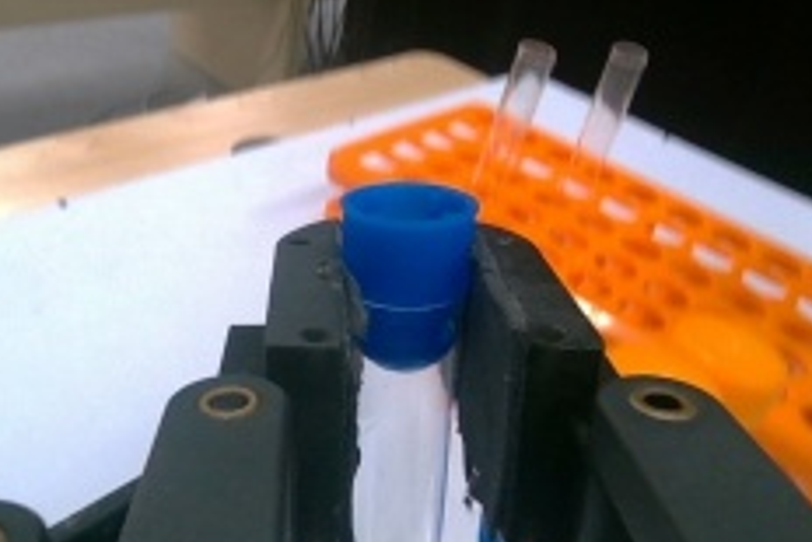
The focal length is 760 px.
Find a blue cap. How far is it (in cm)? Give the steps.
Position in the image: (432, 239)
Edges: (355, 276), (467, 276)
Apparent size = 467 - 355 = 112 px
True size ~ 1.5 cm
Depth = focal length * true size / apparent size = 760 * 1.5 / 112 = 10.2 cm
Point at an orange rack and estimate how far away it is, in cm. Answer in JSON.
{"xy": [810, 354], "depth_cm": 27.4}
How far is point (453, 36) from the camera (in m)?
1.463
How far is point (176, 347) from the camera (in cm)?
30.6
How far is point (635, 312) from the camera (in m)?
0.284
